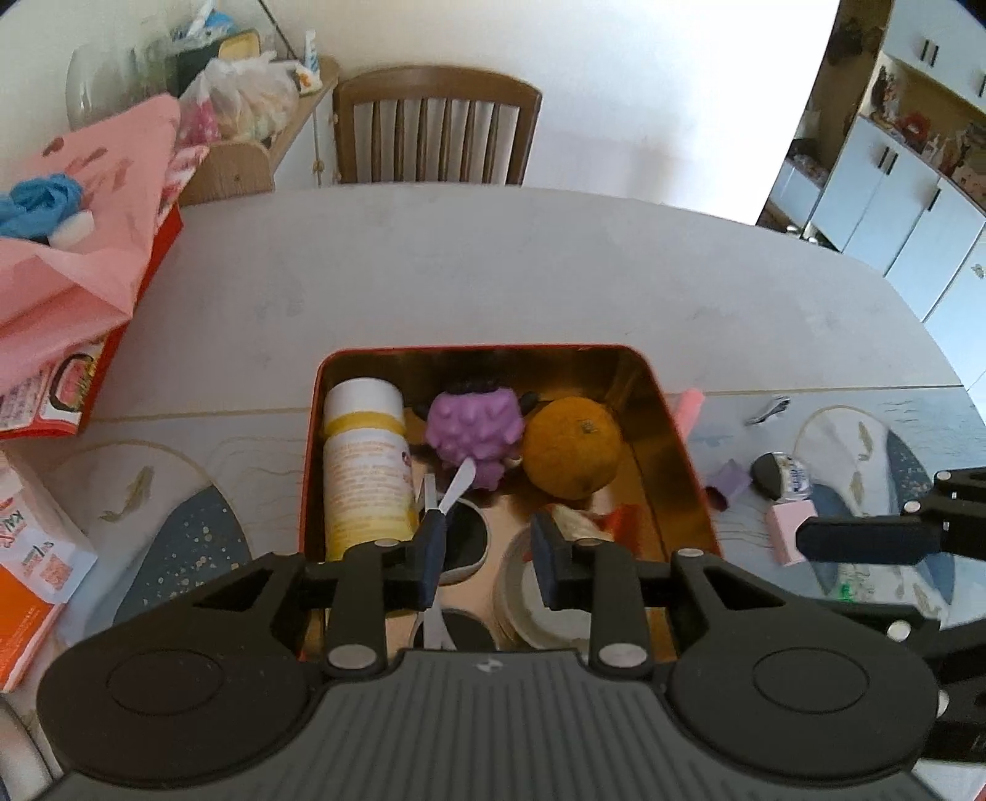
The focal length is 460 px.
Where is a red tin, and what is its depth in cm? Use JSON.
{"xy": [486, 350], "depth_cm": 24.4}
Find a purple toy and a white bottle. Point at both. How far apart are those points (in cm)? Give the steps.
Purple toy: pixel (477, 427), depth ≈ 22.6 cm
White bottle: pixel (366, 469), depth ≈ 20.4 cm
Offset in the image plane ≈ 5.4 cm
Depth offset = 22.6 − 20.4 = 2.2 cm
Total distance = √(offset in the image plane² + depth offset²) = √(5.4² + 2.2²) = 5.8 cm
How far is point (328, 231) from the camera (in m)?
0.402
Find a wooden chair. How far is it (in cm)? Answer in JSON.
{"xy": [435, 84], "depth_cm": 81.2}
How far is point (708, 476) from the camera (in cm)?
28.4
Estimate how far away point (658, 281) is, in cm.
41.0
